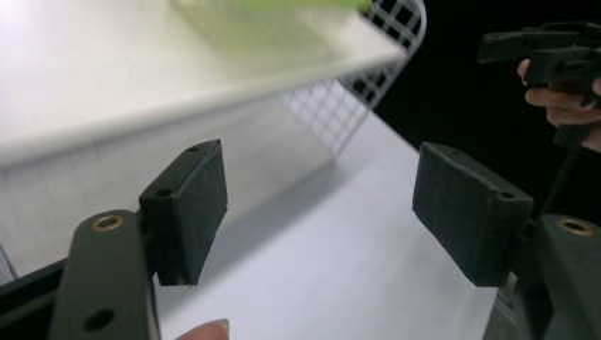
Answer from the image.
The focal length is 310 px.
Compared with point (431, 183), point (479, 299) is farther from the lens by 343 mm.
The camera sees point (359, 167) at a depth of 526 mm.
The estimated depth of point (27, 148) from the camera is 122 mm.
Along the optical axis, point (433, 310) is offset behind point (135, 48) by 212 mm.
The estimated depth of point (159, 58) from the camera is 185 mm.
Point (359, 167) lies at a distance from point (479, 299) of about 263 mm.
The vector from point (135, 48) to point (27, 148) has a length of 88 mm.
